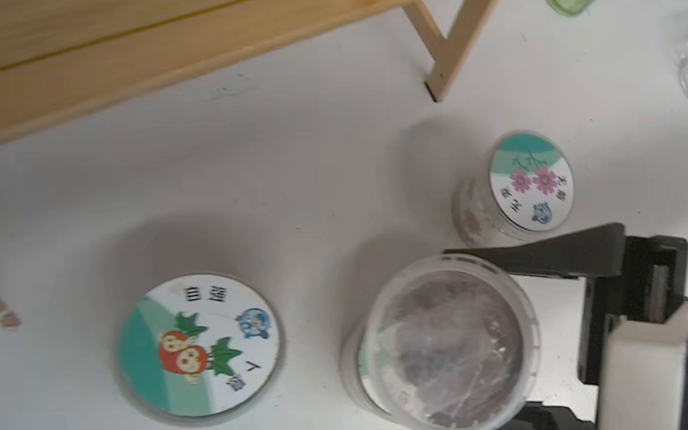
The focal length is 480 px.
How far away does the spot at pixel x=275, y=20 sit from the point where this was shot? No need to be exact. Answer in a sentence.
=> Its depth is about 27 centimetres.
The seed container seen at x=454, y=348 or the flower lid seen at x=530, y=188: which one is farther away from the camera? Answer in a sentence.
=> That's the flower lid.
Report the depth value at the spot at pixel x=609, y=250. No need to be exact. Tell me briefly.
=> Somewhere near 17 centimetres.
How far is the tomato lid seen at x=199, y=352 from where the picture was taken? No need to be exact. Answer in a sentence.
=> The tomato lid seen at x=199, y=352 sits about 31 centimetres away.
For the spot at pixel x=35, y=12 and the spot at pixel x=528, y=101, whose distance to the camera is larger? Tell me briefly.
=> The spot at pixel x=528, y=101, by depth.
